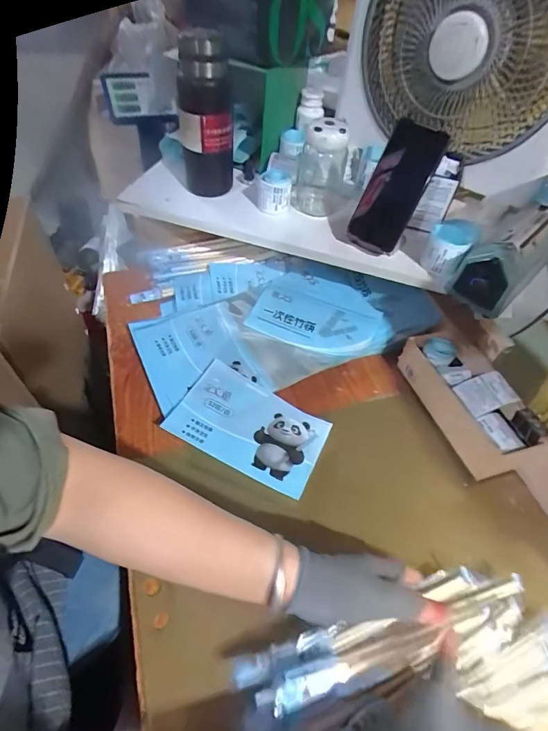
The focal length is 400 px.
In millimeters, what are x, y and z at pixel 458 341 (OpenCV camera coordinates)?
(270, -35, 588)

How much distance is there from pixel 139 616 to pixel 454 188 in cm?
67.7

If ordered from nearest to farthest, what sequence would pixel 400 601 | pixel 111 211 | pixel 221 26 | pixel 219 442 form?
pixel 400 601 < pixel 219 442 < pixel 221 26 < pixel 111 211

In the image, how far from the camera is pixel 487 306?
53.5 centimetres

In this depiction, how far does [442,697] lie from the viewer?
0.306 metres

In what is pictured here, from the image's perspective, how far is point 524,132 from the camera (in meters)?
0.608

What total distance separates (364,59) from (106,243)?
71.0 centimetres

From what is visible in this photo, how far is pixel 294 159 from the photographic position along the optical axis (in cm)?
74.3

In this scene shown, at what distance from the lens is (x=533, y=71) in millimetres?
552

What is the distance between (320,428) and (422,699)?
29.3cm

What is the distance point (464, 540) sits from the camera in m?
0.489

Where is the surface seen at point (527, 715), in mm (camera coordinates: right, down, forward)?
(215, 297, 340)

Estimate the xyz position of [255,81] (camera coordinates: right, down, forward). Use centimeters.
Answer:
(-3.0, -45.8, 64.7)

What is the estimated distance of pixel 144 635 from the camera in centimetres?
39.7

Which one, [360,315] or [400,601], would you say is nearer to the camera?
[400,601]

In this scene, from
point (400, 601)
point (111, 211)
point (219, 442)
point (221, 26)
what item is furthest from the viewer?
point (111, 211)

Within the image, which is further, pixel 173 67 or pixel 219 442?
pixel 173 67

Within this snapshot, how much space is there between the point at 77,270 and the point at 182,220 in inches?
24.60

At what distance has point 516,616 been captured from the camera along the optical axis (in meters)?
0.390

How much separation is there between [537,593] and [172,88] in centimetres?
154.3

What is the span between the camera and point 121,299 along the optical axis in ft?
2.213

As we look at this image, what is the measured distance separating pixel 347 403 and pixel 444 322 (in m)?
0.195

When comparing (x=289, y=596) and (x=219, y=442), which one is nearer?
(x=289, y=596)
